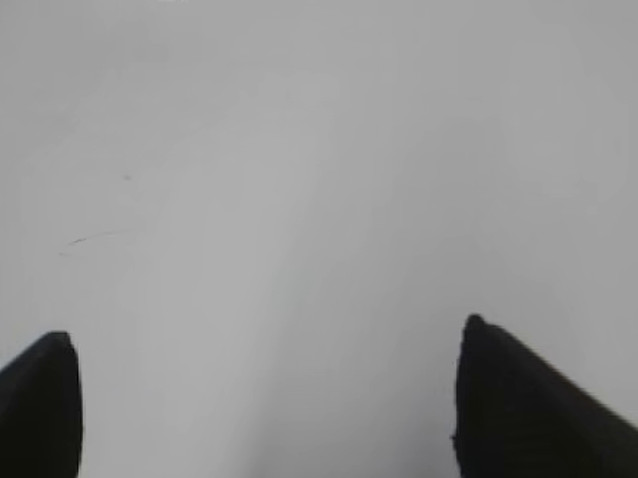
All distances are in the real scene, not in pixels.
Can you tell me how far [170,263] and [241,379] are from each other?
0.242ft

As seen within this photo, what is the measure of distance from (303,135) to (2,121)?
17.8 cm

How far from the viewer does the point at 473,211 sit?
39.6cm

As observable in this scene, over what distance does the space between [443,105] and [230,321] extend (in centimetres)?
19.0

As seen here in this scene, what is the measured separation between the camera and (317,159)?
40.9 centimetres

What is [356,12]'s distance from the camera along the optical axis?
18.69 inches

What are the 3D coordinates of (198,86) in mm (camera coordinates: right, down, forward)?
(-74, -94, 433)

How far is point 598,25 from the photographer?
1.568 ft

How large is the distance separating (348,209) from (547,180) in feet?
0.375

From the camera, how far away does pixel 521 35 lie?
0.470 metres

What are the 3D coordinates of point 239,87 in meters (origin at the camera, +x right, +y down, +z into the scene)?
(-0.049, -0.093, 0.434)

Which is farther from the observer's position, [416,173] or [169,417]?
[416,173]

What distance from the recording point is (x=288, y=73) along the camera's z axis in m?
0.443

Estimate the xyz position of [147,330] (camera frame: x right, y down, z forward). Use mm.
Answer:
(-84, 45, 348)

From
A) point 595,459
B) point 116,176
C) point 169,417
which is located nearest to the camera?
point 595,459

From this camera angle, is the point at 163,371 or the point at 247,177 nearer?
the point at 163,371

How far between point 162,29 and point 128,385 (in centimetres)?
24.0

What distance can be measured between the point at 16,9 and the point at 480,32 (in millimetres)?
305

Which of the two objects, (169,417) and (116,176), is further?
(116,176)

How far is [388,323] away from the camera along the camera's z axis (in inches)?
14.10

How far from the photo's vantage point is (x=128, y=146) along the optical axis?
40.6cm

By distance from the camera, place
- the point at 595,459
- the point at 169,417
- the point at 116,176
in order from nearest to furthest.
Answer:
the point at 595,459
the point at 169,417
the point at 116,176

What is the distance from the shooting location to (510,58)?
0.458 meters
